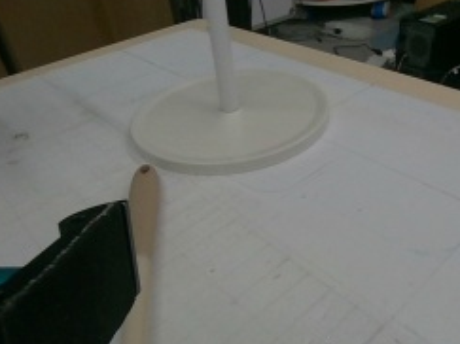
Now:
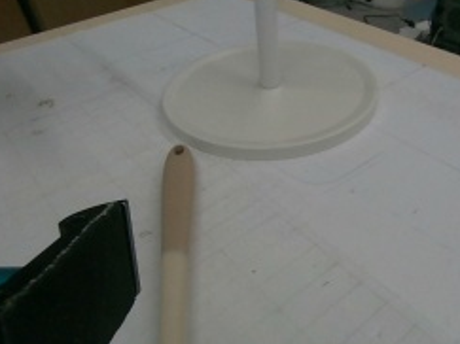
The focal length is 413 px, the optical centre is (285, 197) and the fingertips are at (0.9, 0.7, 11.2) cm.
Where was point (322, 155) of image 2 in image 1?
[278, 167]
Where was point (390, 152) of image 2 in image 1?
[340, 161]
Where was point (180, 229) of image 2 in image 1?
[145, 238]
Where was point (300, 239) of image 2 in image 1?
[254, 240]
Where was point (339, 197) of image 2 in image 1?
[292, 202]
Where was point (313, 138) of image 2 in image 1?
[268, 152]
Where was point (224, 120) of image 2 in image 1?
[187, 141]
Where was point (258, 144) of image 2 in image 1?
[218, 160]
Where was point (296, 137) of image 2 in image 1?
[252, 152]
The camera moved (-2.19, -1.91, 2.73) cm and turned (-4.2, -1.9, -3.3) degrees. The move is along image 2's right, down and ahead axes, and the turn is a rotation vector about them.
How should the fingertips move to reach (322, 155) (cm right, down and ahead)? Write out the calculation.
Match in image 1: (278, 167)
Lens distortion: small
Corrected for the turn = (278, 167) rotated by (4.2, 1.9, 3.3) degrees = (294, 136)
Shift in x = 294 - 322 = -28 px
Pixels from centre = 294 - 285 = 9 px
Depth = (focal length * move right - pixels from centre * move ahead) / shift = (413 * (-2.19) - 9 * 2.73) / (-28) = (-904.47 - 24.57) / (-28) = -929.04 / (-28) = 33.2 cm
Right of the camera = (x - centre x) * depth / focal length = (322 - 285) * 33.2 / 413 = 3.0 cm
Down from the camera = (y - centre y) * depth / focal length = (155 - 197) * 33.2 / 413 = -3.4 cm
From the fingertips = (right, down, depth) - fingertips = (3.0, -3.4, 33.2) - (0.9, 0.7, 11.2) = (2.1, -4.1, 22.0) cm
Would the fingertips close on that exact spot? no
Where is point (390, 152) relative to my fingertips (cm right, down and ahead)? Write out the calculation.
Match in image 1: (340, 161)
Lens distortion: small
Corrected for the turn = (340, 161) rotated by (4.2, 1.9, 3.3) degrees = (357, 134)
Shift in x = 357 - 390 = -33 px
Pixels from centre = 357 - 285 = 72 px
Depth = (focal length * move right - pixels from centre * move ahead) / shift = (413 * (-2.19) - 72 * 2.73) / (-33) = (-904.47 - 196.56) / (-33) = -1101.03 / (-33) = 33.4 cm
Right of the camera = (x - centre x) * depth / focal length = (390 - 285) * 33.4 / 413 = 8.5 cm
Down from the camera = (y - centre y) * depth / focal length = (152 - 197) * 33.4 / 413 = -3.6 cm
From the fingertips = (right, down, depth) - fingertips = (8.5, -3.6, 33.4) - (0.9, 0.7, 11.2) = (7.6, -4.3, 22.2) cm
Would the fingertips close on that exact spot? no
